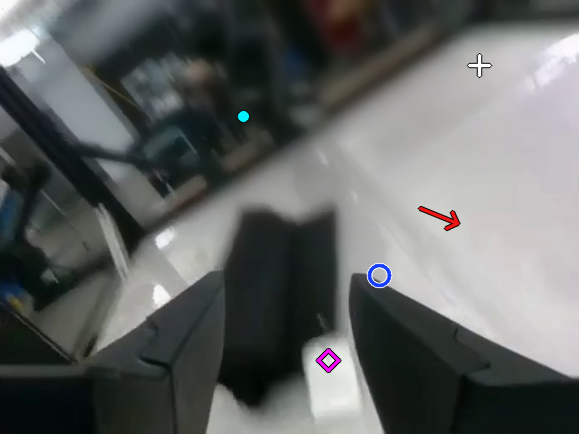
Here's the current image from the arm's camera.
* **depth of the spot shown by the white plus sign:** 56cm
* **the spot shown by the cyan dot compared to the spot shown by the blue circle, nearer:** the spot shown by the blue circle
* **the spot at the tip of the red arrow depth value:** 34cm
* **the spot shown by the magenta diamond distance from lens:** 29cm
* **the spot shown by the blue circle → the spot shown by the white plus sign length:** 38cm
